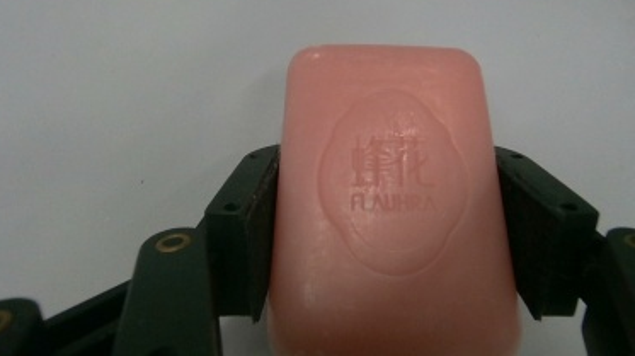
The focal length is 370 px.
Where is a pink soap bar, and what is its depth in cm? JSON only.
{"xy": [394, 285], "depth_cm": 7.1}
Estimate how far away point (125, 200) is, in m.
0.108
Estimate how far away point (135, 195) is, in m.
0.108
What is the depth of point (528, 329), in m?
0.092
